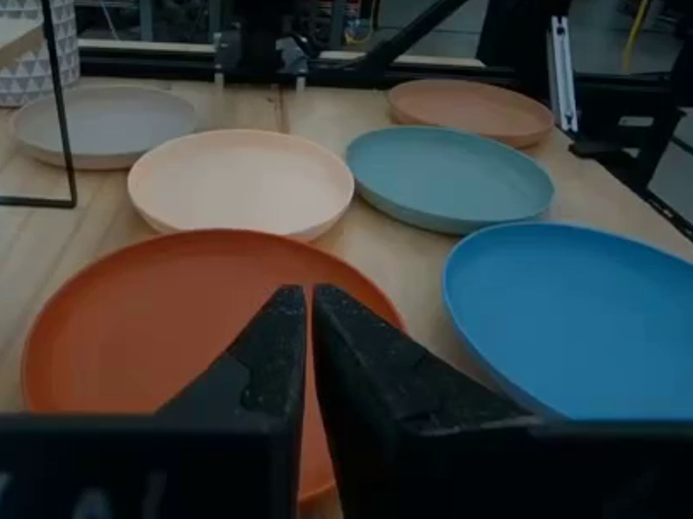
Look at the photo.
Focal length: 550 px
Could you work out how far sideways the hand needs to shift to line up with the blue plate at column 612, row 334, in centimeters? right 20.2
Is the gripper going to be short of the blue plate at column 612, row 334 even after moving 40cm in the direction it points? no
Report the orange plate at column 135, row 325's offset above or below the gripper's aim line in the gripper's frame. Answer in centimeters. down 11.2
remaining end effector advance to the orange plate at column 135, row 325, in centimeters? 18.2
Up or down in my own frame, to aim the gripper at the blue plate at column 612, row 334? down
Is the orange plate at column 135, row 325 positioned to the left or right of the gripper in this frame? left
